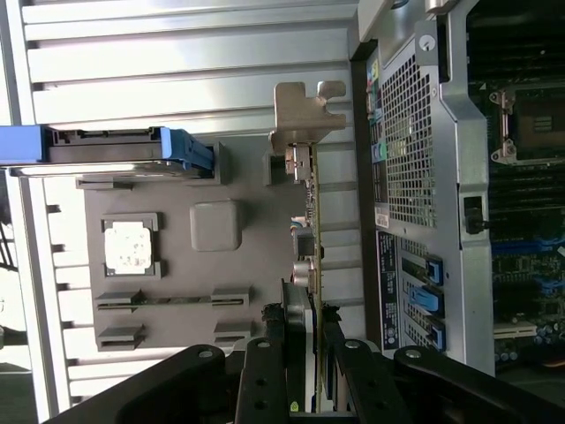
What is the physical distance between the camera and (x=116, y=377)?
0.360 meters

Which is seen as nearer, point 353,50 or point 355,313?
point 353,50

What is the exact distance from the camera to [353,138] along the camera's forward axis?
34.2cm

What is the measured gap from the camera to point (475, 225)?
183mm

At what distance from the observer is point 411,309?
1.022ft

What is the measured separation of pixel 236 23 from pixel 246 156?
0.424 feet

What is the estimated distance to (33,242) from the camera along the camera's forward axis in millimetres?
346

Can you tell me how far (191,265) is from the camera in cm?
34.4

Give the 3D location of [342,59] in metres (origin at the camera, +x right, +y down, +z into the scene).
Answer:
(0.060, -0.153, 0.337)

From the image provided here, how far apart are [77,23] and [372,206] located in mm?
336

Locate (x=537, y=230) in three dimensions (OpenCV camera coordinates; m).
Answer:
(0.248, 0.013, 0.333)

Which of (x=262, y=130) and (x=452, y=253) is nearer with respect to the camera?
(x=452, y=253)

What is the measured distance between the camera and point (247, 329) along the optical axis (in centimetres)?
33.4

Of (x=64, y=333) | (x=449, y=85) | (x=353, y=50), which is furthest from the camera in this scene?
(x=64, y=333)

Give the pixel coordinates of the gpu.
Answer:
(311, 230)

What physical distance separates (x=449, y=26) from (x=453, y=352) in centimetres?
18.4

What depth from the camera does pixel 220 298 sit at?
0.325m

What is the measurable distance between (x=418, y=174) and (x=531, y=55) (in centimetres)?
20.9
